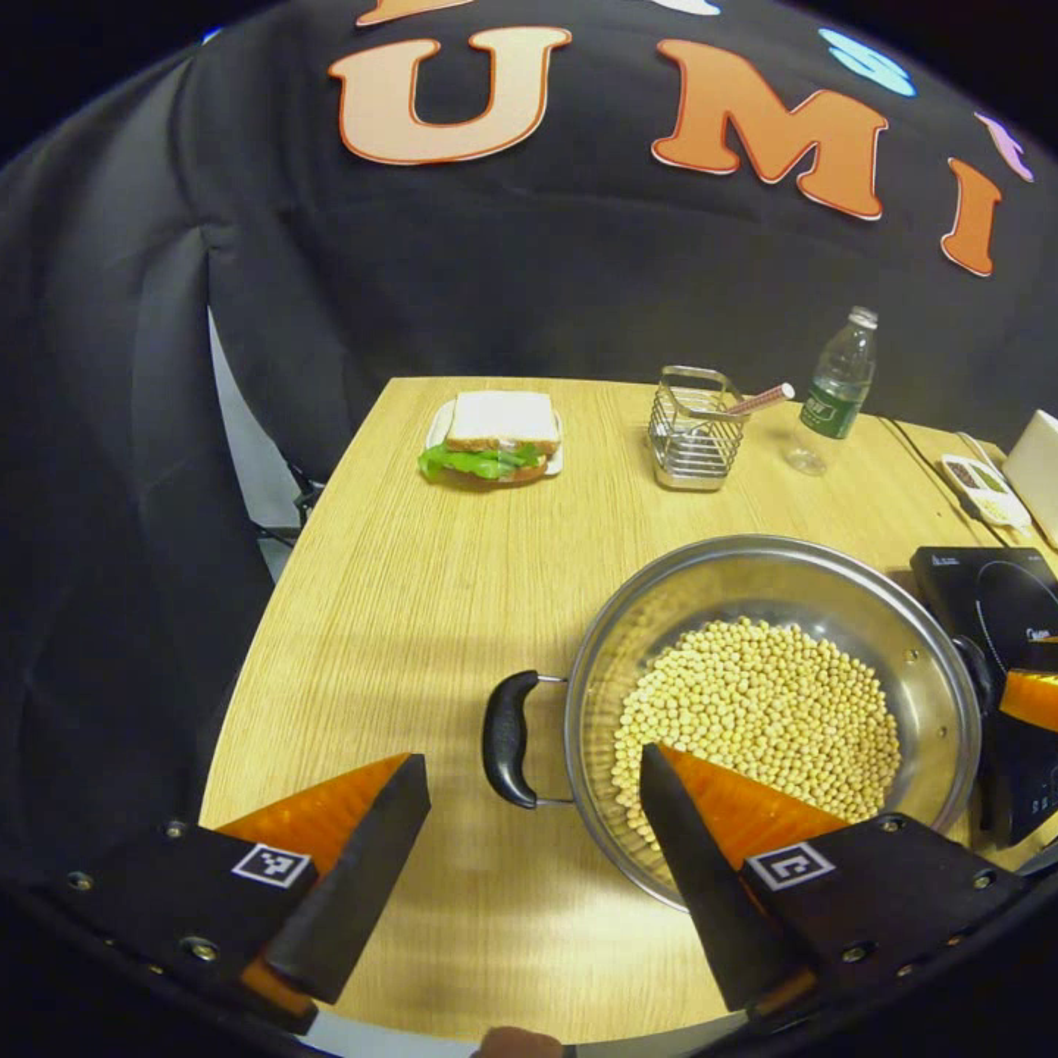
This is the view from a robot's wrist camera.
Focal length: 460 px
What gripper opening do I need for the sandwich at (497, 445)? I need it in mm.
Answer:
about 105 mm
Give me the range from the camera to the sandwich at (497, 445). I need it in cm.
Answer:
about 41.2 cm
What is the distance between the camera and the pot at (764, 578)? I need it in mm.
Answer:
about 286 mm
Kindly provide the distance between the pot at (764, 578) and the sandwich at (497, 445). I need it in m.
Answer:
about 0.258 m
